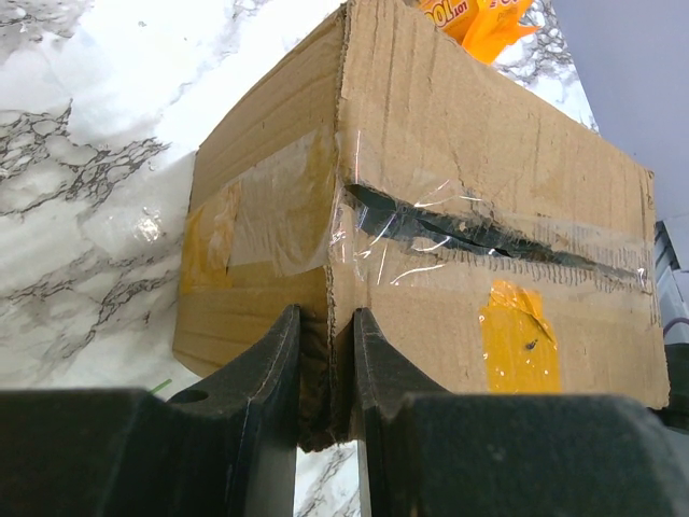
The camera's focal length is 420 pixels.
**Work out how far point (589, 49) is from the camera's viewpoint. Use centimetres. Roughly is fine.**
58

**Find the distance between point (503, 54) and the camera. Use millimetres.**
492

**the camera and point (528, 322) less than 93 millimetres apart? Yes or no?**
no

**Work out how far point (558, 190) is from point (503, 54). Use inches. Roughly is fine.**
14

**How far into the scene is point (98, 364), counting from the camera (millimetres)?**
249

